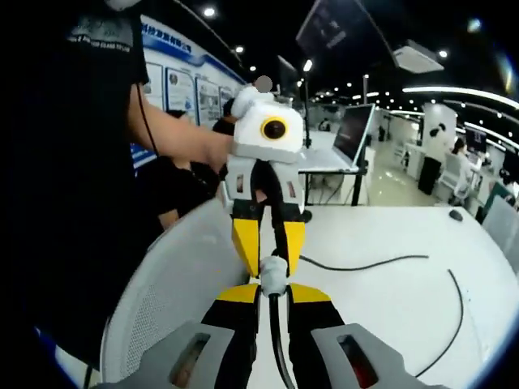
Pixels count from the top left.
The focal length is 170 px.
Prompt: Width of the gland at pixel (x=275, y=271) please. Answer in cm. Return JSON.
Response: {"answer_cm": 1.9}

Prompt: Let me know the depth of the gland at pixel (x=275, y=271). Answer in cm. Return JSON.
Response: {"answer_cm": 11.5}

